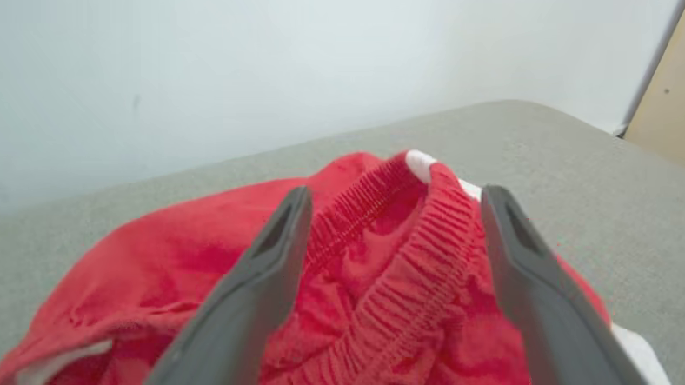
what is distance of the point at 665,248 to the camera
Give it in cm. 31.4 centimetres.
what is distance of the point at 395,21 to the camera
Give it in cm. 56.0 centimetres.
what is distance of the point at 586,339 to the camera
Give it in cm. 6.5 centimetres.
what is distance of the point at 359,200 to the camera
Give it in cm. 17.0 centimetres.
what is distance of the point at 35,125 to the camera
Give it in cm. 40.4 centimetres.
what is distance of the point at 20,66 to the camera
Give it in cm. 37.7 centimetres.
